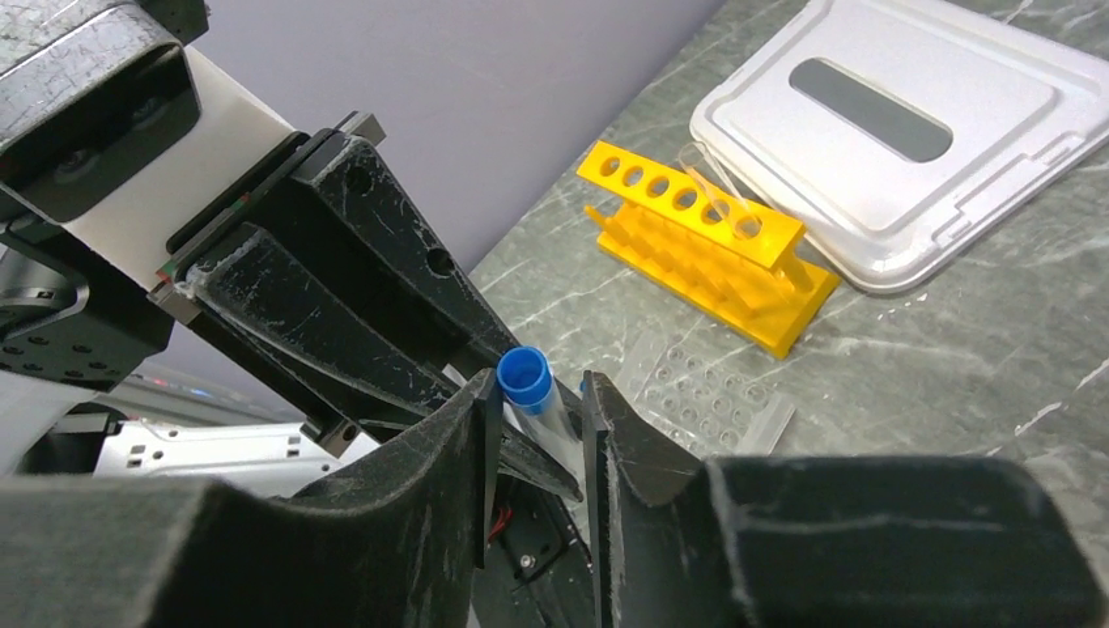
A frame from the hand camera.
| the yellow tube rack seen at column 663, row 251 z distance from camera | 539 mm |
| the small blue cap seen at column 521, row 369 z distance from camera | 144 mm |
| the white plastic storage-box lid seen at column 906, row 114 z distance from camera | 450 mm |
